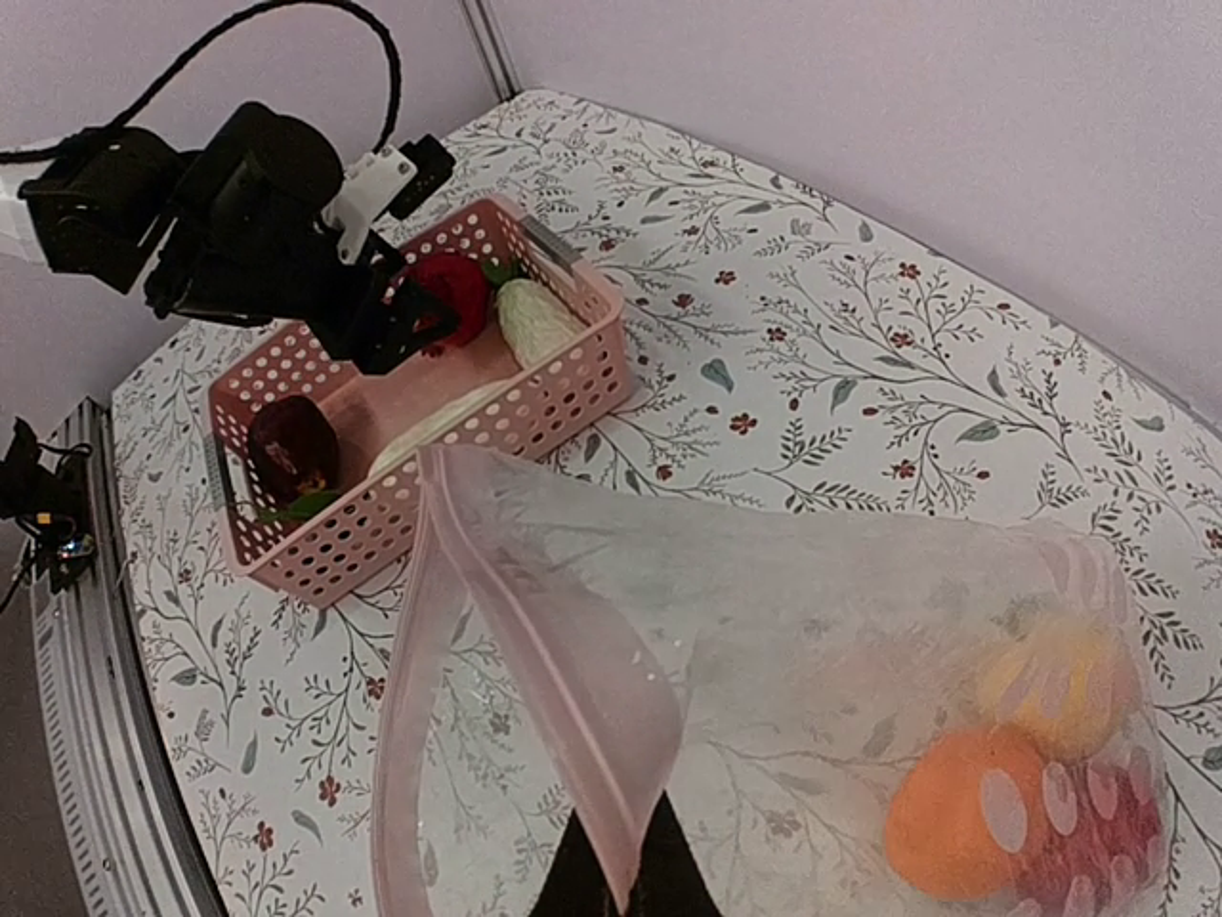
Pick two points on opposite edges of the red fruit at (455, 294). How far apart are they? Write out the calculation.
Physical size ≈ 7.2 cm
Endpoints: (431, 254), (479, 333)
Apparent size = √((479 − 431)² + (333 − 254)²) = 92 px
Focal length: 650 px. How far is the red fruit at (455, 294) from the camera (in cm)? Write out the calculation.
Distance = focal length × physical size ÷ apparent size = 650 × 7.2 ÷ 92 = 50.9 cm
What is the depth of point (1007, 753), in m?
0.217
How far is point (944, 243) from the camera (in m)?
0.468
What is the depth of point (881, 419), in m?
0.391
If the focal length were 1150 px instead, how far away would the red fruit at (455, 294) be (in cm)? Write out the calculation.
Distance = focal length × physical size ÷ apparent size = 1150 × 7.2 ÷ 92 = 90.0 cm
